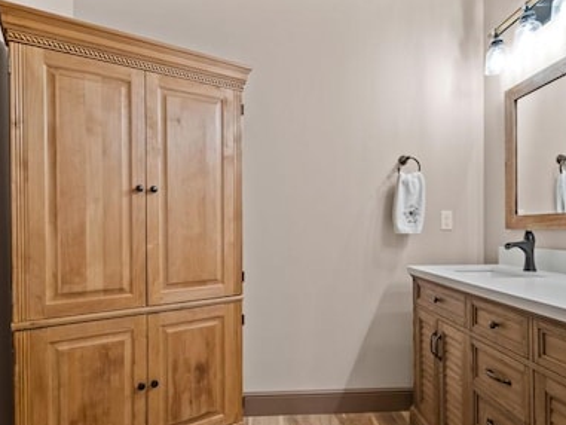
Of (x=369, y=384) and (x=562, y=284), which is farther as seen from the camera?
(x=369, y=384)

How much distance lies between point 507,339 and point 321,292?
117 centimetres

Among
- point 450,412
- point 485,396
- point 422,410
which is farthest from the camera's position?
point 422,410

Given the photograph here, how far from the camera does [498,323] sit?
4.55ft

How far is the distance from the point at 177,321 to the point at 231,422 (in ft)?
1.95

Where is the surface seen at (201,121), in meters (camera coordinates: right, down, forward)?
(-0.37, -0.41, 1.93)

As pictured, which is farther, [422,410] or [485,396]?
[422,410]

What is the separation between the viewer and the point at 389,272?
7.98ft

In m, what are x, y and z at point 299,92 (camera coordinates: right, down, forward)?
(0.09, -0.67, 2.44)

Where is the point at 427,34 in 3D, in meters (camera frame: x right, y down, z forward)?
(0.83, -1.02, 2.54)

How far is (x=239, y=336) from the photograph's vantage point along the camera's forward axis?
2.02 m

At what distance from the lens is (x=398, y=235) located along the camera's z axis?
8.03ft

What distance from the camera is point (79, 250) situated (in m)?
1.59

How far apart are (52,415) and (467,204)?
2.33 metres

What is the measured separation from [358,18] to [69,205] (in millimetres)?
1885

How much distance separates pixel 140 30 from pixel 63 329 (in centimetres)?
168

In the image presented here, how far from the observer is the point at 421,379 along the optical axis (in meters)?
2.06

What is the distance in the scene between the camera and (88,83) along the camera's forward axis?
1.64m

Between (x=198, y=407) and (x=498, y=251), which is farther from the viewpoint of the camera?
(x=498, y=251)

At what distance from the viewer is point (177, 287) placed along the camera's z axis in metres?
1.82

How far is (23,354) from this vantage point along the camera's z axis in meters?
1.45

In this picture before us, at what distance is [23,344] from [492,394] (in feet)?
5.41

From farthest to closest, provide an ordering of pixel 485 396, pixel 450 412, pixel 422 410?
pixel 422 410 > pixel 450 412 > pixel 485 396
